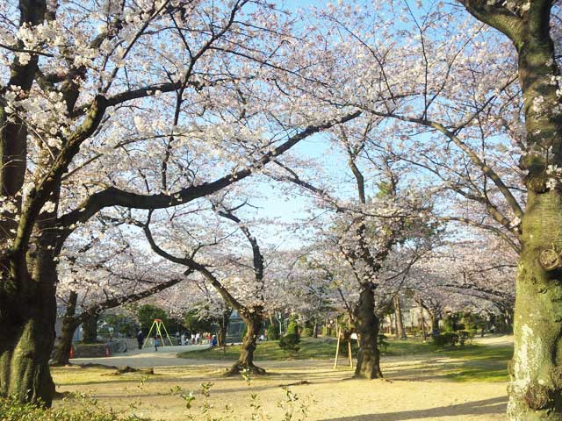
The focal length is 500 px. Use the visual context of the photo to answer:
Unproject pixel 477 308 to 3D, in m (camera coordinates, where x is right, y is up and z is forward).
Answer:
(12.46, -6.21, 31.53)

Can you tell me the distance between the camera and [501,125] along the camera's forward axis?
742cm

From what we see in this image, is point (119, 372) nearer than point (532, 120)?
No

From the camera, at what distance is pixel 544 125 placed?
16.5 ft

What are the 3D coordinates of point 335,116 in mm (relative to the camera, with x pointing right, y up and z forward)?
(985, 1722, 9062)

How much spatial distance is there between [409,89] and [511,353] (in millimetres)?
14373

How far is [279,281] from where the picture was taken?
16562 millimetres

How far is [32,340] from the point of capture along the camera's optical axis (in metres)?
5.92

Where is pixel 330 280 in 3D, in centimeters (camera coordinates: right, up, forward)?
(175, -246, 1752)

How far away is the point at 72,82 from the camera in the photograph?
21.6 feet

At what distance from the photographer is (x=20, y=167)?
21.4 feet

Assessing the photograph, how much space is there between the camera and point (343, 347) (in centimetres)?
2370

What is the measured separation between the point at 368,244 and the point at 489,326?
36.7 metres

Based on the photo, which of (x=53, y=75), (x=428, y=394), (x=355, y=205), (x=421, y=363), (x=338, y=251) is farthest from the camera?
(x=421, y=363)

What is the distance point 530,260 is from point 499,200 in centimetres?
998

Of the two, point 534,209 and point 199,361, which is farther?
point 199,361

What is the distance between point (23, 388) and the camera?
18.9 feet

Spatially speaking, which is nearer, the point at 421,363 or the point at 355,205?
the point at 355,205

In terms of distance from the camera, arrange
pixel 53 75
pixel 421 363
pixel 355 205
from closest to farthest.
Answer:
pixel 53 75 → pixel 355 205 → pixel 421 363

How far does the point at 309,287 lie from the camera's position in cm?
1805

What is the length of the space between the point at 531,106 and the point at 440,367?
43.4 feet

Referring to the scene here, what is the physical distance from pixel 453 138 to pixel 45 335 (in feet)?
18.3

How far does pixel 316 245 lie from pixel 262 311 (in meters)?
2.74
